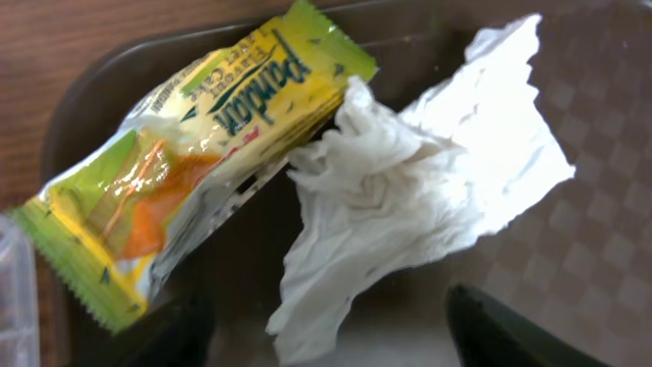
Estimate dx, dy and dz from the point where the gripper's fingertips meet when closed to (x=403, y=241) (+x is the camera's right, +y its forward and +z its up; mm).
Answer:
(26, 14, 15)

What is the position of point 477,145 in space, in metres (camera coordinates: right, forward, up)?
(0.052, 0.116, 0.014)

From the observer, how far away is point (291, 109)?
4.66 inches

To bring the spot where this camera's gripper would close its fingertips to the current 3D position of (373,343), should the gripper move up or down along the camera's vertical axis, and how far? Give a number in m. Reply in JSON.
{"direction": "down", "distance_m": 0.028}

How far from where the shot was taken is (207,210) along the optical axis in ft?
0.392

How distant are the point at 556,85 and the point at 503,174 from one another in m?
0.067

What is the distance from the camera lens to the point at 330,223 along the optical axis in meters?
0.108

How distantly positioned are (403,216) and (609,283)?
10.1 centimetres

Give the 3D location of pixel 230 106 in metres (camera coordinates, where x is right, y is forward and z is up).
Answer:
(-0.035, 0.118, 0.028)

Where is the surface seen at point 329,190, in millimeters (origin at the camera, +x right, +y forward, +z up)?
(0, 111, -2)

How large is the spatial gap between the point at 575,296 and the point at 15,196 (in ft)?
0.749

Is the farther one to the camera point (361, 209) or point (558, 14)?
point (558, 14)

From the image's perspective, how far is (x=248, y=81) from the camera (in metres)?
0.120

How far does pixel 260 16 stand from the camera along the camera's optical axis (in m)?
0.144

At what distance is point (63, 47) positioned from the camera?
0.464 feet

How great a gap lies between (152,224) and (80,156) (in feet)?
0.169

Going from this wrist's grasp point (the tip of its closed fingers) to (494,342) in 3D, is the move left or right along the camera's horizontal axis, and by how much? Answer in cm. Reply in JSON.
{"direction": "right", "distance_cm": 3.6}

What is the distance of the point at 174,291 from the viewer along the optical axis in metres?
0.127

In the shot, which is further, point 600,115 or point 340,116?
point 600,115

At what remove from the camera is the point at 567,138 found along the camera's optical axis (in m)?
0.146

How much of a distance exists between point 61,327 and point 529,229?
18.1 cm

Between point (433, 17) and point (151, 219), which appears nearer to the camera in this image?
point (151, 219)

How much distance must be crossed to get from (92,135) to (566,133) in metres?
0.203

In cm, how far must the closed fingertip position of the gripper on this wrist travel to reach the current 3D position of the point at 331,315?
1.7

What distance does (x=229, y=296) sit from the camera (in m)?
0.128
